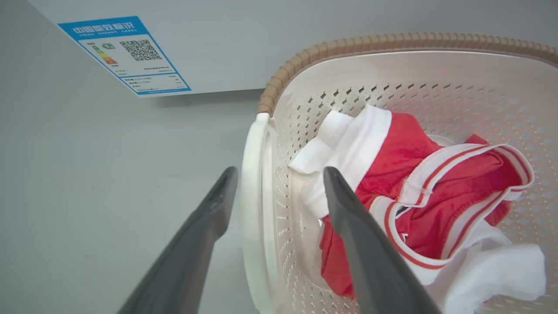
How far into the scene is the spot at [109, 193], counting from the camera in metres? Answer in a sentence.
In this image, the depth of the spot at [109, 193] is roughly 0.339 meters.

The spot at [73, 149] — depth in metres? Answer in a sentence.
In this image, the depth of the spot at [73, 149] is roughly 0.357 meters.

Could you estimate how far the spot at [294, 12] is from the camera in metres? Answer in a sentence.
Relative to the camera, the spot at [294, 12] sits at a depth of 0.179 meters.

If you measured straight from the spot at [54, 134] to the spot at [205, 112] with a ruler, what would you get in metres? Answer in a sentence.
In the real scene, the spot at [54, 134] and the spot at [205, 112] are separated by 0.279 meters, point to point.

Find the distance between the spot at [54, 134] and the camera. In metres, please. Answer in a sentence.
Measured from the camera, the spot at [54, 134] is 0.364 meters away.

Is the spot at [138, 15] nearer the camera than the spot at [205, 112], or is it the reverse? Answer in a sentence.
In the comparison between the spot at [138, 15] and the spot at [205, 112], the closer to the camera is the spot at [138, 15].

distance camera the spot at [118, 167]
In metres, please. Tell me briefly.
The camera depth at the spot at [118, 167] is 0.350 meters.

